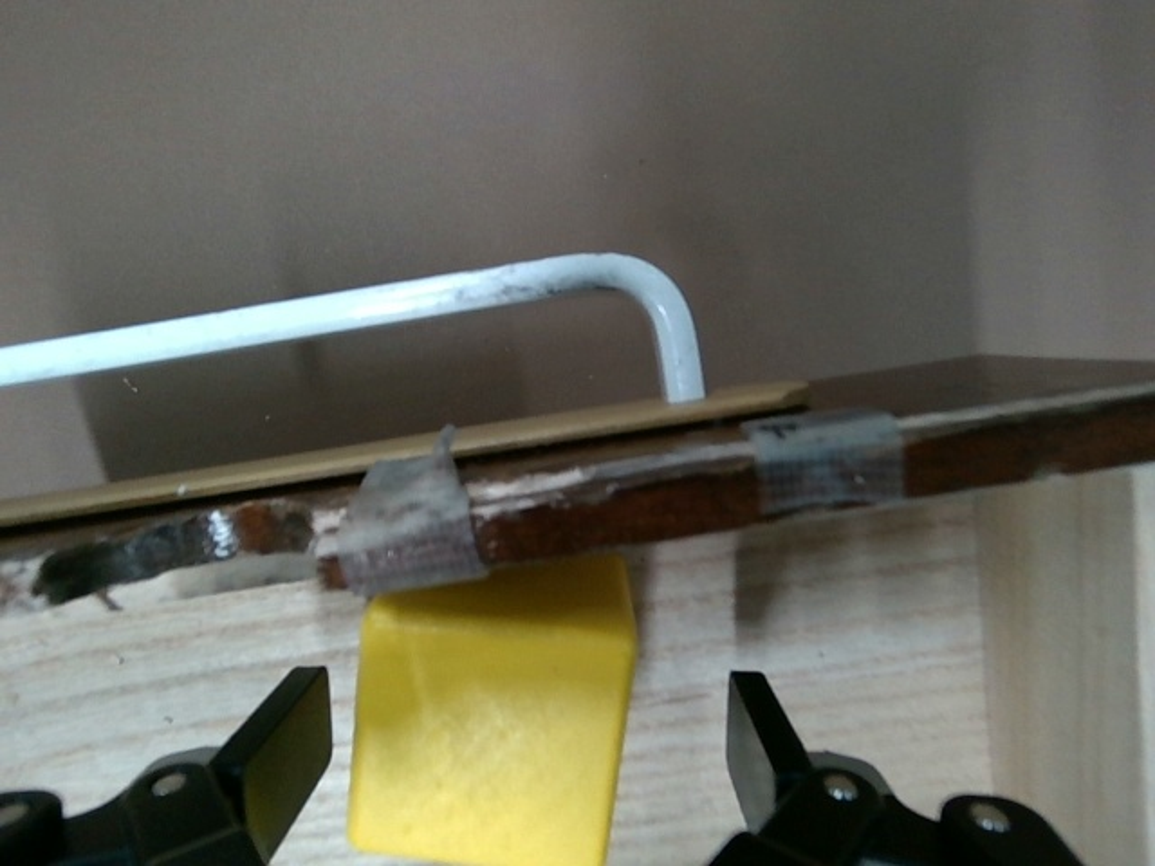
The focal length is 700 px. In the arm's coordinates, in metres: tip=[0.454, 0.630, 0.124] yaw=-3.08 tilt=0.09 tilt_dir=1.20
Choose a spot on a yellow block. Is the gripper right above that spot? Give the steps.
Yellow block: pixel (495, 681)
Spot straight below the gripper: (536, 689)
Gap right in the picture ≈ -0.005 m
Gap up in the picture ≈ 0.019 m
Picture right, in the arm's axes = (cos(yaw), sin(yaw)) = (cos(-3.08), sin(-3.08)) = (-0.998, -0.062)
Picture up, in the arm's axes = (-sin(yaw), cos(yaw)) = (0.062, -0.998)
Move = gap right × picture right + gap up × picture up = -0.005 × (-0.998, -0.062) + 0.019 × (0.062, -0.998) = (0.006, -0.019) m
New position = tip + move = (0.454, 0.630) + (0.006, -0.019) = (0.460, 0.611) m
Distance to move = √(0.006² + (-0.019)²) = 0.01992 m
Lined up (within 0.02 m)? 0.01992 < 0.02, so yes
